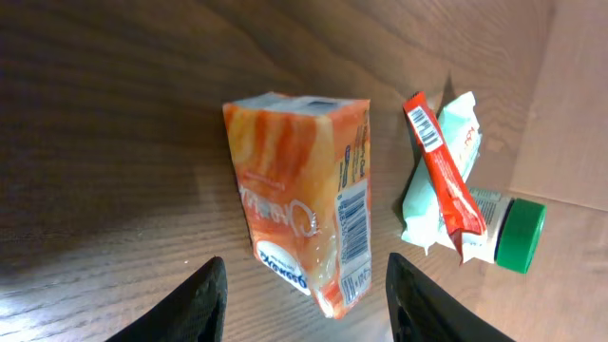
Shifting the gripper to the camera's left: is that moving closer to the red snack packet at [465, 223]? no
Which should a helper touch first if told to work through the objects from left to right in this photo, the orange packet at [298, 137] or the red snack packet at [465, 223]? the orange packet
